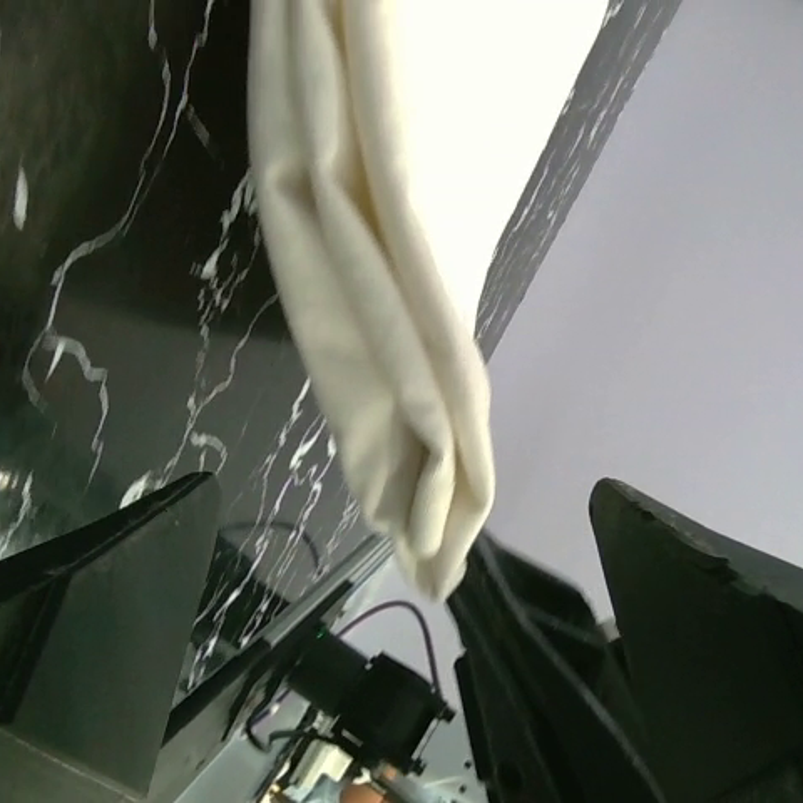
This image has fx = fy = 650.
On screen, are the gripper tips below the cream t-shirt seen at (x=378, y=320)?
yes
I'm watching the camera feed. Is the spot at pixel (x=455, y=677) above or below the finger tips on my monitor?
below
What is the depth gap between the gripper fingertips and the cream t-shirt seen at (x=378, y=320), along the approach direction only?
~3.9 cm
